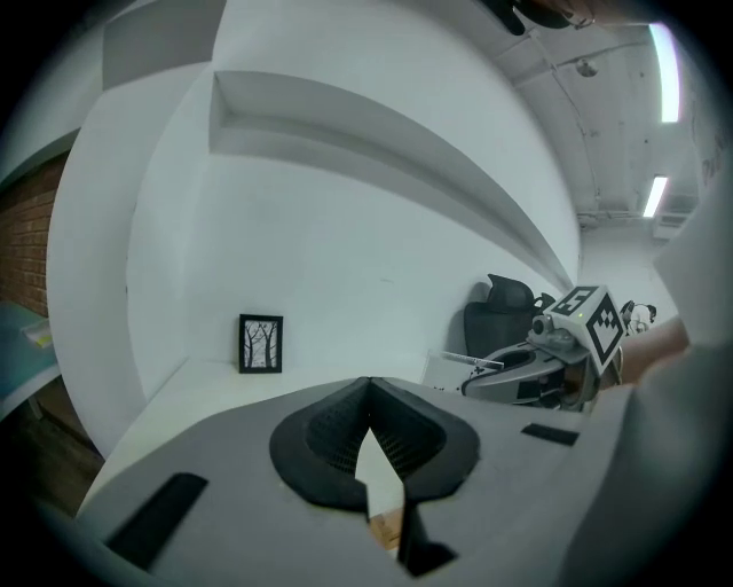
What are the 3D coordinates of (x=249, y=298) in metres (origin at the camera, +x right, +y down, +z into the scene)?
(-0.308, 0.016, 0.399)

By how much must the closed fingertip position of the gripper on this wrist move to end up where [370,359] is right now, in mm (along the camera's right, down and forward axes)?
(1, 173, 455)

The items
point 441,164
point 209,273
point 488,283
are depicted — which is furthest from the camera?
point 488,283

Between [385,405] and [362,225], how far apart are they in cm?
49.3

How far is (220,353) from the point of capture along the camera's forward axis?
37.4cm

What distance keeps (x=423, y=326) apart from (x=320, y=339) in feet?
1.265

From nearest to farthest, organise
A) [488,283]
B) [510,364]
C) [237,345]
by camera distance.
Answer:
[510,364] → [237,345] → [488,283]

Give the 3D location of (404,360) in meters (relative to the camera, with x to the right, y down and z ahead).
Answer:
(0.141, 0.259, 0.627)

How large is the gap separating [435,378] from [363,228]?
450 mm

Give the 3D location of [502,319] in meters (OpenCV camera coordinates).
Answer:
(0.640, 0.127, 0.702)

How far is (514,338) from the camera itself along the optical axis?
72.4 centimetres

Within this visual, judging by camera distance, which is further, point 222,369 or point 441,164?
point 441,164

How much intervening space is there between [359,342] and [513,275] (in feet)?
3.599

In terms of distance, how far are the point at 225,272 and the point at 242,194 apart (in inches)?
8.19

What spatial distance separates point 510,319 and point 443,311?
1.303ft

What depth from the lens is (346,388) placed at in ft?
0.305

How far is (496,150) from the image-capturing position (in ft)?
1.629

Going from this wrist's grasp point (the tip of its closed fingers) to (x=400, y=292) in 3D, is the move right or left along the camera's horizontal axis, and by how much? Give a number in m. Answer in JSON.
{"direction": "right", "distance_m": 0.102}

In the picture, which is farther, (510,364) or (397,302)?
(397,302)

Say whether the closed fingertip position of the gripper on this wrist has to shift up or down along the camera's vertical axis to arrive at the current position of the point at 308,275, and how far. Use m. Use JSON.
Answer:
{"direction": "up", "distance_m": 0.100}

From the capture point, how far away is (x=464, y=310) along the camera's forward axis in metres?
0.675

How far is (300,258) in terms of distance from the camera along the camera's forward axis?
0.444 m

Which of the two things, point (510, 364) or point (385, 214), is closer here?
point (510, 364)

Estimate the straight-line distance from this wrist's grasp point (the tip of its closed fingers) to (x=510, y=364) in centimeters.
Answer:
18.3

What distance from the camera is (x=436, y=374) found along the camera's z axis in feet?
0.556

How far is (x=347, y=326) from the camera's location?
520 millimetres

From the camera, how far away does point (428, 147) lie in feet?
1.453
